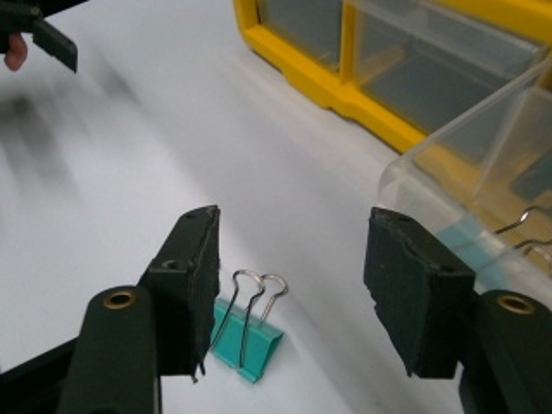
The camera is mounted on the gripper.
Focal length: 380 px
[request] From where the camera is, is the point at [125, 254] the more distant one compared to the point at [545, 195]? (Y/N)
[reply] Y
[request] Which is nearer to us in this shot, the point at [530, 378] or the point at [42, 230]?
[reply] point at [530, 378]
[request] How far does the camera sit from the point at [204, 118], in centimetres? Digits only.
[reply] 31.4
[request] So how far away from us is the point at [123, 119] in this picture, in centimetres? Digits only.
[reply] 32.3
